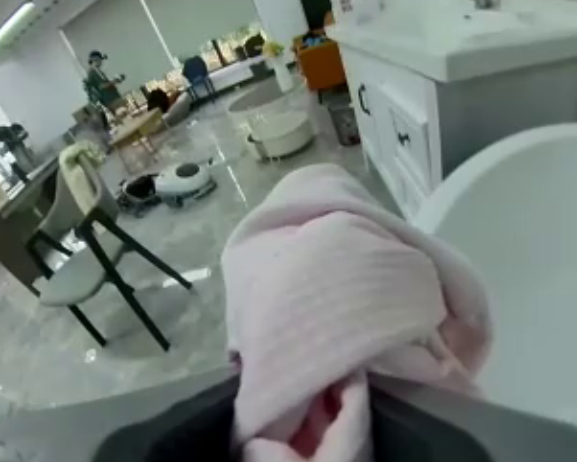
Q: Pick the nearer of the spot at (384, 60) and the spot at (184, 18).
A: The spot at (384, 60)
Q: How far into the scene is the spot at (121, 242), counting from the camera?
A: 1.14 metres
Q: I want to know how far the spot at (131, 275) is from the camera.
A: 1.76 metres
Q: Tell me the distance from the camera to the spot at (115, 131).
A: 3.28 metres
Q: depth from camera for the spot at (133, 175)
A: 3.45 metres
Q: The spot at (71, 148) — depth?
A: 1.07 metres
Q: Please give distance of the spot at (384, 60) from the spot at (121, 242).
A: 1.18 metres
